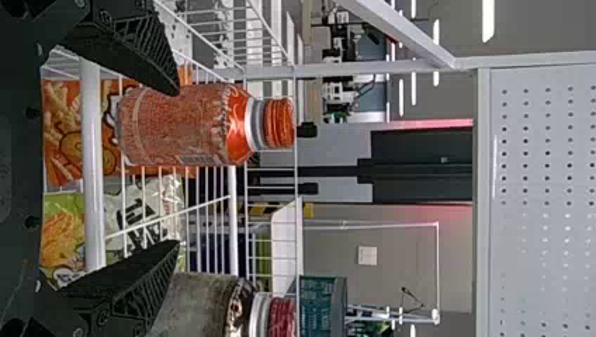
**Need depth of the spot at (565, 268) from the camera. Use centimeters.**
38.9 cm

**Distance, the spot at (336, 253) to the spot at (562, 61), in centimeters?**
186.7 cm

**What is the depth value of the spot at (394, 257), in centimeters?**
200.4 cm

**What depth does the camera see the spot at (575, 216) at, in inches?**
15.2 in

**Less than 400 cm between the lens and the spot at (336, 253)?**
Yes

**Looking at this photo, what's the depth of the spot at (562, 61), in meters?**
0.377 m

